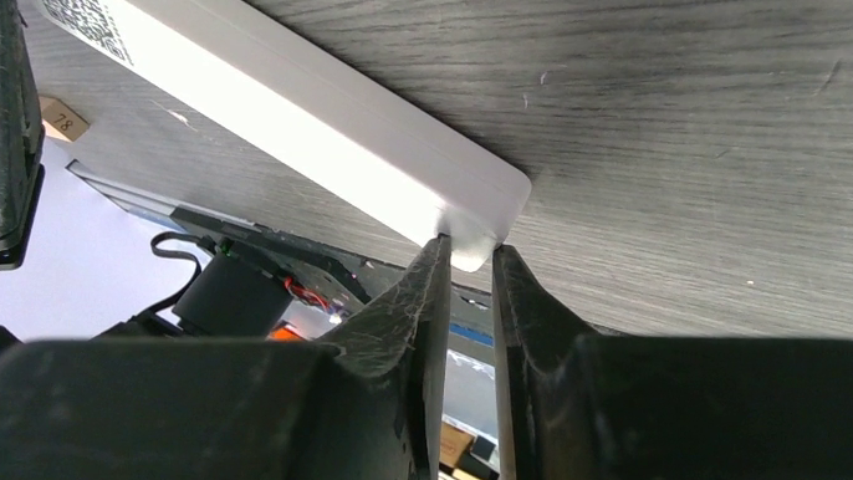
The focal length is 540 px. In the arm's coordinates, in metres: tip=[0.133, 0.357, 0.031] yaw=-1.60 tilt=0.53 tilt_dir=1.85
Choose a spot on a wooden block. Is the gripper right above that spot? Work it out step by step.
Wooden block: at (66, 126)
Spot straight below the gripper: (470, 251)
Error right in the picture: about -0.289 m
Error up in the picture: about -0.128 m (measured in the arm's xy plane; from this camera angle, the point appears above the landing spot)
Picture right, in the arm's axes = (cos(yaw), sin(yaw)) = (cos(-1.60), sin(-1.60)) = (-0.029, -1.000)
Picture up, in the arm's axes = (-sin(yaw), cos(yaw)) = (1.000, -0.029)
Move = error right * picture right + error up * picture up = -0.289 * (-0.029, -1.000) + (-0.128) * (1.000, -0.029) = (-0.120, 0.293) m
Goal = tip + move = (0.133, 0.357) + (-0.120, 0.293) = (0.013, 0.650) m
Distance to move = sqrt((-0.120)^2 + 0.293^2) = 0.317 m
Lined up (within 0.02 m)? 0.317 >= 0.02, so no
